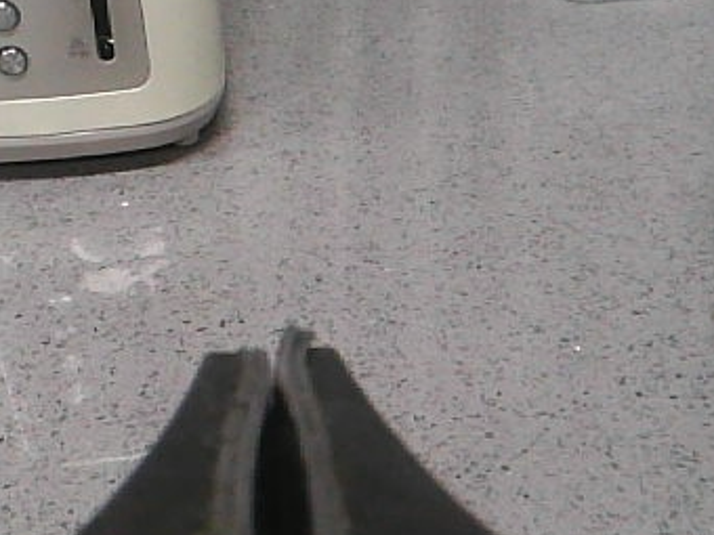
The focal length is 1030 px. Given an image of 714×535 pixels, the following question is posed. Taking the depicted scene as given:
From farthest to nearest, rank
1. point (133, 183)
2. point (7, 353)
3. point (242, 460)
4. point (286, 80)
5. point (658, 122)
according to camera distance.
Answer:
1. point (286, 80)
2. point (658, 122)
3. point (133, 183)
4. point (7, 353)
5. point (242, 460)

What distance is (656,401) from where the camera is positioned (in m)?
0.349

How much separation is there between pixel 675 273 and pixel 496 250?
66mm

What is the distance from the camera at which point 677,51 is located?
56.8 centimetres

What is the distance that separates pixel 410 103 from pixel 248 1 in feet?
0.597

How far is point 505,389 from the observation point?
0.353 meters

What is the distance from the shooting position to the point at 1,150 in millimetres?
451

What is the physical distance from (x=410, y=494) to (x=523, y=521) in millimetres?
232

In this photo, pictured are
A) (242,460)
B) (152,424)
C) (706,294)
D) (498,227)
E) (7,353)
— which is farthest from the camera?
(498,227)

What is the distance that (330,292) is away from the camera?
1.298ft

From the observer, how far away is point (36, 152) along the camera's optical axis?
1.490ft

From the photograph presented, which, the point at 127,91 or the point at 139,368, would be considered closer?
the point at 139,368

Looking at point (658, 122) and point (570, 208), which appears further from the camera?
point (658, 122)

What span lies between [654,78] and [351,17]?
7.21 inches

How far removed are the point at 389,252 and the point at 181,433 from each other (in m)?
0.321

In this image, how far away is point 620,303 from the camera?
0.390 metres

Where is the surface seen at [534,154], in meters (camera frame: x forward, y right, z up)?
(0.480, 0.081, 0.052)

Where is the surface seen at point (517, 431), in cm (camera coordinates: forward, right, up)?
(33.7, 5.0, -5.1)

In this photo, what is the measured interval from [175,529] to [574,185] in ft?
1.299

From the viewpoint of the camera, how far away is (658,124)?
1.649 feet

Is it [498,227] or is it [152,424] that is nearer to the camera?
[152,424]

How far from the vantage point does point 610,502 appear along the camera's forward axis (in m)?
0.315

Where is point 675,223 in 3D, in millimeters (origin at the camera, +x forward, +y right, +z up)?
(432, 128, 19)
